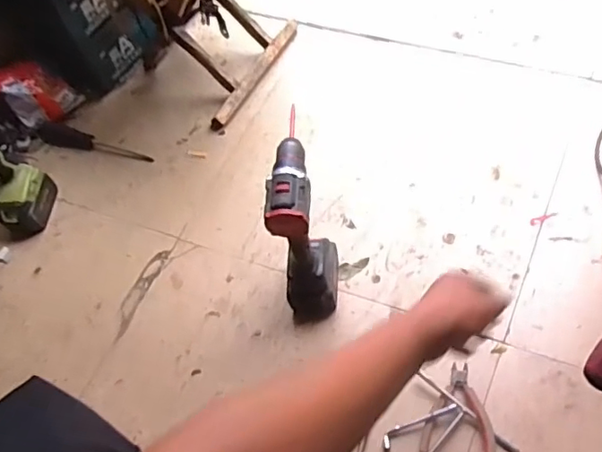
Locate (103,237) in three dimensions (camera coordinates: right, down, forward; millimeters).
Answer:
(-363, 33, 1076)

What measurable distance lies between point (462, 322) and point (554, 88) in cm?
79.3

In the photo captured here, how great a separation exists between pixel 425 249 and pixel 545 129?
355mm

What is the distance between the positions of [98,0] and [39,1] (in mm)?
108

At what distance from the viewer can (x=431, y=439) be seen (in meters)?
0.728

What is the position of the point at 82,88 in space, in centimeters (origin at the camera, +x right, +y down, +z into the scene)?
(-46.0, -27.8, 130.5)

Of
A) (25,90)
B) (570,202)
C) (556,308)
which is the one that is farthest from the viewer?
(25,90)

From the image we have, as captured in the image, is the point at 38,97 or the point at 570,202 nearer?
the point at 570,202

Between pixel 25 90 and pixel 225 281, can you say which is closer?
pixel 225 281

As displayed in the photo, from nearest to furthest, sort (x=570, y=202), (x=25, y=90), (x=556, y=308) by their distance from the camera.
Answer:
1. (x=556, y=308)
2. (x=570, y=202)
3. (x=25, y=90)

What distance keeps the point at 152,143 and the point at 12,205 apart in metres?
0.286

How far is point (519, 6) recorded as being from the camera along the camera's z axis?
4.097ft

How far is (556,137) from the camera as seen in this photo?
101.2cm

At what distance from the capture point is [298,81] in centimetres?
122.3

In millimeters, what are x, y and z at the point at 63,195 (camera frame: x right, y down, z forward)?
(-457, -46, 1147)

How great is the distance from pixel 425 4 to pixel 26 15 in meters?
0.849

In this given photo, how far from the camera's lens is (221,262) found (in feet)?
3.232

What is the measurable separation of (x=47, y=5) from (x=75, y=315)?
63.9cm

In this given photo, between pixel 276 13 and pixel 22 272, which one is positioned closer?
pixel 22 272

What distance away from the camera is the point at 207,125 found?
1196mm

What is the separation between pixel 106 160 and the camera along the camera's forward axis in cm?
119.3

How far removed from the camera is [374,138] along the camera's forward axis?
1113 mm

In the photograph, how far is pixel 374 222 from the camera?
0.970 meters
